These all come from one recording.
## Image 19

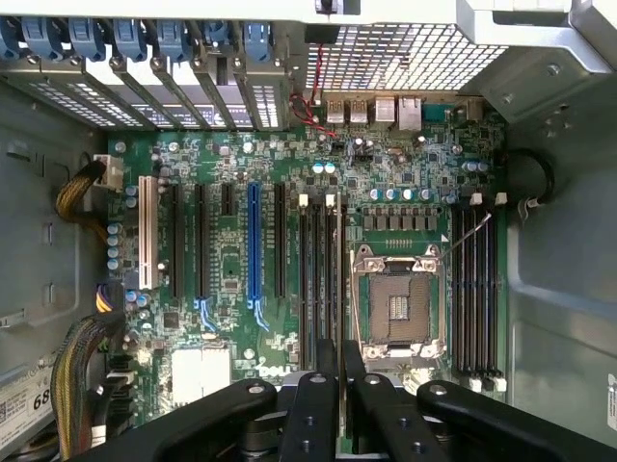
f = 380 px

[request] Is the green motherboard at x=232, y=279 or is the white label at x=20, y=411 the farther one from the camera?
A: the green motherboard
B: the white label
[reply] A: the green motherboard
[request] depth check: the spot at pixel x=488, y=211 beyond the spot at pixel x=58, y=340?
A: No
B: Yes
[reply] B: Yes
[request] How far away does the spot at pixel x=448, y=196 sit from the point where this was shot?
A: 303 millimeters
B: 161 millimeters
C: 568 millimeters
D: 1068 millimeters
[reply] A: 303 millimeters
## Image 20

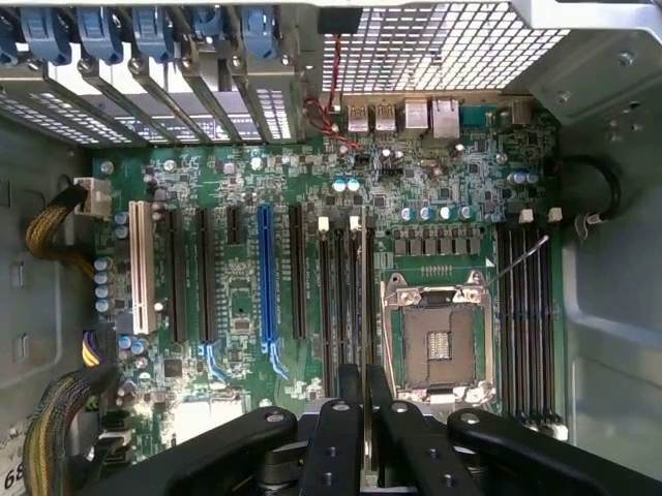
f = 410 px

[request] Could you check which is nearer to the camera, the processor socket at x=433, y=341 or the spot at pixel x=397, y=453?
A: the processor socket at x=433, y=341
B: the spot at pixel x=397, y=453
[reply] B: the spot at pixel x=397, y=453
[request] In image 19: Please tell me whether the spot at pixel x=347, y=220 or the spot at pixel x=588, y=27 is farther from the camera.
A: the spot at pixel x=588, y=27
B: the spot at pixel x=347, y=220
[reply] B: the spot at pixel x=347, y=220
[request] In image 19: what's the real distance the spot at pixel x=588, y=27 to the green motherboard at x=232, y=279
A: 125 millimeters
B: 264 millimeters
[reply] B: 264 millimeters
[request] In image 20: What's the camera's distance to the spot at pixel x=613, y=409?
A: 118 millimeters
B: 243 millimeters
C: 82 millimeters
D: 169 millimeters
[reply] B: 243 millimeters
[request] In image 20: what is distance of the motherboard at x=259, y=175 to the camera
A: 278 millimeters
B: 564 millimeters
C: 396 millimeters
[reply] A: 278 millimeters
